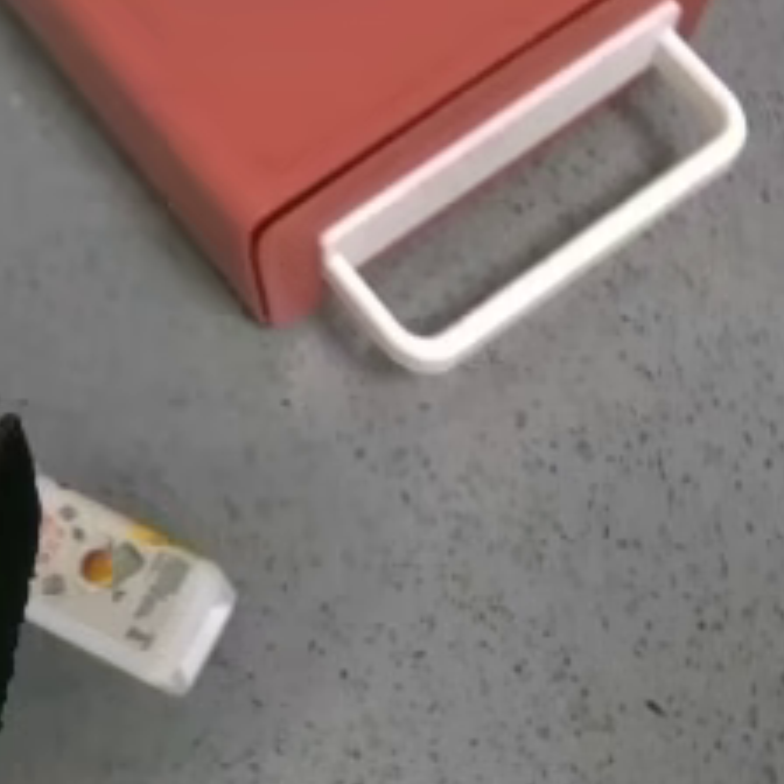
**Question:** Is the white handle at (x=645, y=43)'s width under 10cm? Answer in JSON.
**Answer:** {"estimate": true}

